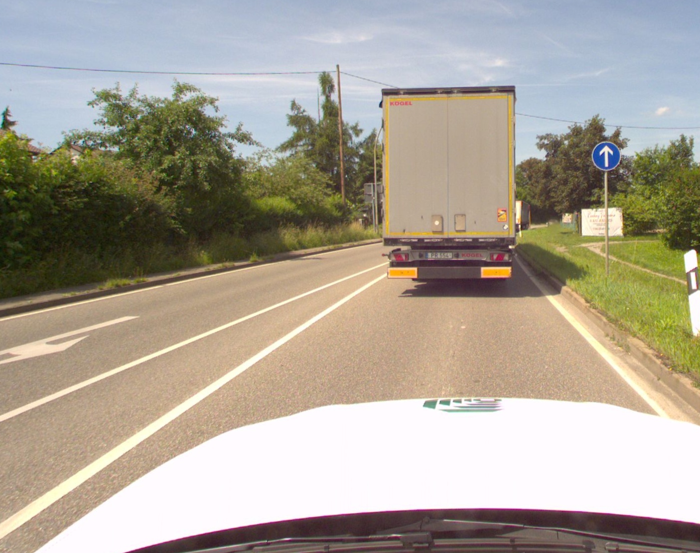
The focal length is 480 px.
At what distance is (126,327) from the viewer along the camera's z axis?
26.3 ft

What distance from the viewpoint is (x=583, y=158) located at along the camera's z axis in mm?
32234

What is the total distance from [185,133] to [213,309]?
970 cm

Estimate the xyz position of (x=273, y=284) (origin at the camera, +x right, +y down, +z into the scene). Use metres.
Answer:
(-1.65, 0.14, 12.06)

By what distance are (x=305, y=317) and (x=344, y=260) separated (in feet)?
34.2

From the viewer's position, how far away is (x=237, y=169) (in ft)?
59.6

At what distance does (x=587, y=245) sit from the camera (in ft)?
80.6

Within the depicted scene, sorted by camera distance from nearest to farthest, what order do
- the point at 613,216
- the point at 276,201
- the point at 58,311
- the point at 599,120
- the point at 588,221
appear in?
1. the point at 58,311
2. the point at 276,201
3. the point at 613,216
4. the point at 588,221
5. the point at 599,120

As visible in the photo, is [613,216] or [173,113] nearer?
[173,113]

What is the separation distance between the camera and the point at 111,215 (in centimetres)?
1396

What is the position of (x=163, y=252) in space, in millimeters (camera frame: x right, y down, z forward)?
(-5302, -802, 15999)

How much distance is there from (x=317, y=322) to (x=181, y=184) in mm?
11008

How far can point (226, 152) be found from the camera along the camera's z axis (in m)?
19.0

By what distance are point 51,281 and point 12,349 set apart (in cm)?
573

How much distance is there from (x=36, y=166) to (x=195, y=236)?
5.99 m

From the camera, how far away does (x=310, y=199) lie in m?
27.2

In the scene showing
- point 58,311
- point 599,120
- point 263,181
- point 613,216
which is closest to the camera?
point 58,311

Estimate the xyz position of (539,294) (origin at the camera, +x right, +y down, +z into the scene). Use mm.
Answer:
(3748, 374, 9104)

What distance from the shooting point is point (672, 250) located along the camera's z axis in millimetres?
17110

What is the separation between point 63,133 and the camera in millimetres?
17744

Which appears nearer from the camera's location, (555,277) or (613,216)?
(555,277)

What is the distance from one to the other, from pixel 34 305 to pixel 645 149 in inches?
2620
